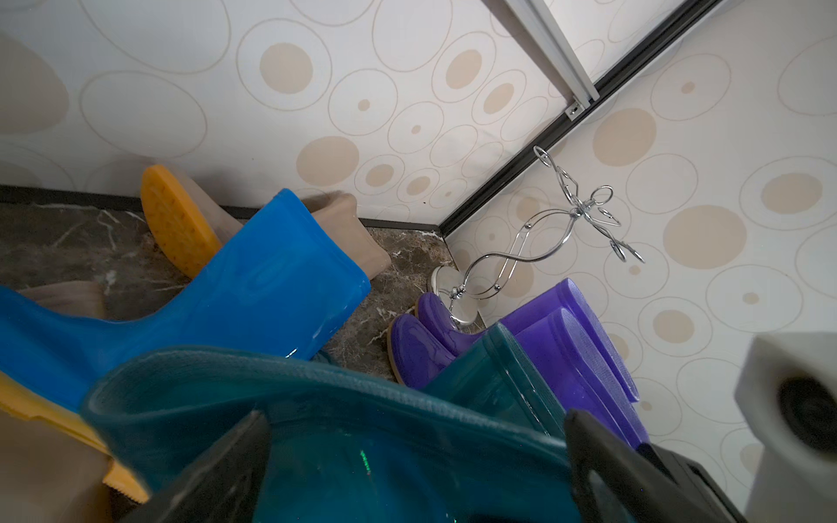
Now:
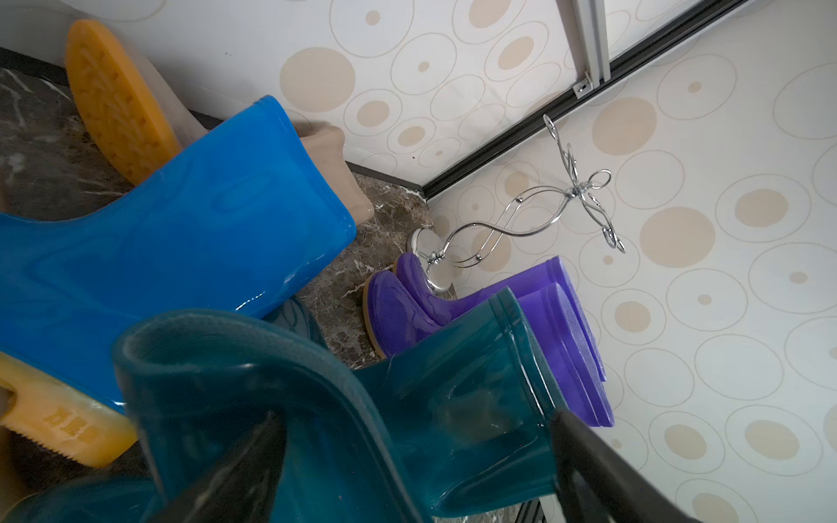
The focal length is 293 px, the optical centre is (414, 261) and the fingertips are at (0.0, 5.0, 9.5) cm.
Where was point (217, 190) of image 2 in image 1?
[251, 272]
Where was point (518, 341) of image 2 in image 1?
[514, 376]
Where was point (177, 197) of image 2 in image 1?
[220, 283]
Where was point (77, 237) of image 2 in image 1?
[151, 329]
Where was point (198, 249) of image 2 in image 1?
[238, 323]
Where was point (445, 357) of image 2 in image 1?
[453, 392]
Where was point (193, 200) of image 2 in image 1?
[233, 283]
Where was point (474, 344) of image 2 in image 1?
[475, 380]
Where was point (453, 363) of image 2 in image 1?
[462, 397]
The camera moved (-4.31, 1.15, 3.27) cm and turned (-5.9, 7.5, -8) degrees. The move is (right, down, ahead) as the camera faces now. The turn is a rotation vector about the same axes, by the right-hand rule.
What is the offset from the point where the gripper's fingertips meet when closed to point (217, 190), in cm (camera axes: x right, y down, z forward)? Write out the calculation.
In image 1: (251, 272)
Lens distortion: small, but non-square pixels can throw off triangulation
Depth by eye: about 25.0 cm
Right of the camera: about -16.9 cm
Down from the camera: about -5.7 cm
From the fingertips = (right, down, depth) - fingertips = (-16.9, -5.7, 25.0) - (0.0, 5.0, 9.5) = (-16.9, -10.7, 15.5) cm
Between the fingers? no
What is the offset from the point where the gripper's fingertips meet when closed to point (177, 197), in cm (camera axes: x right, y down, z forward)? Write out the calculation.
In image 1: (220, 283)
Lens distortion: small, but non-square pixels can throw off triangulation
Depth by eye: about 23.1 cm
Right of the camera: about -18.7 cm
Down from the camera: about -4.7 cm
From the fingertips = (right, down, depth) - fingertips = (-18.7, -4.7, 23.1) - (0.0, 5.0, 9.5) = (-18.7, -9.7, 13.6) cm
Between the fingers? no
